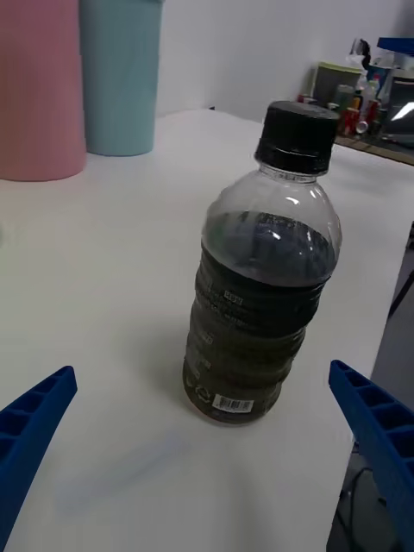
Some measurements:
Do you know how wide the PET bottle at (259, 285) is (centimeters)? About 6.3cm.
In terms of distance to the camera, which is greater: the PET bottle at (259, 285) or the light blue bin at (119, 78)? The light blue bin.
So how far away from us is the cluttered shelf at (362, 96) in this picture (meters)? About 1.611m.
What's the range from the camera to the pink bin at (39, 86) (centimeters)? About 40.0cm.
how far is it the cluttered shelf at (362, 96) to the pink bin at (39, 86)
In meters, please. About 1.669m.
